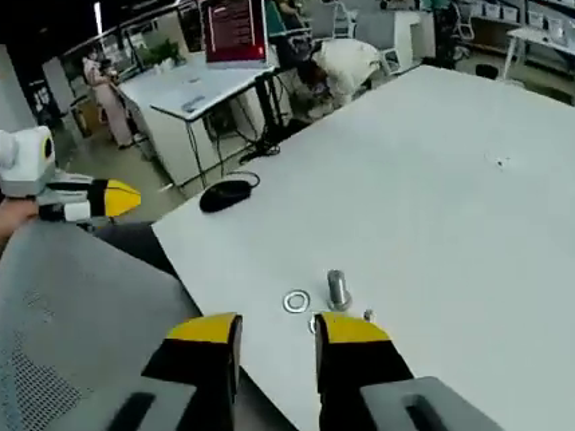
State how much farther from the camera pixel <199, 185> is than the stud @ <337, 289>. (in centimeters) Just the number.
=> 193.6
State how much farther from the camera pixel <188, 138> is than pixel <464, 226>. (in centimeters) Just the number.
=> 176.1
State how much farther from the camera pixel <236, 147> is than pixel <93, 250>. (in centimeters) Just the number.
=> 218.7
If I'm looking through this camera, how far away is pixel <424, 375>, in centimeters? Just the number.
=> 25.8
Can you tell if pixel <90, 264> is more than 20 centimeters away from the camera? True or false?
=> True.
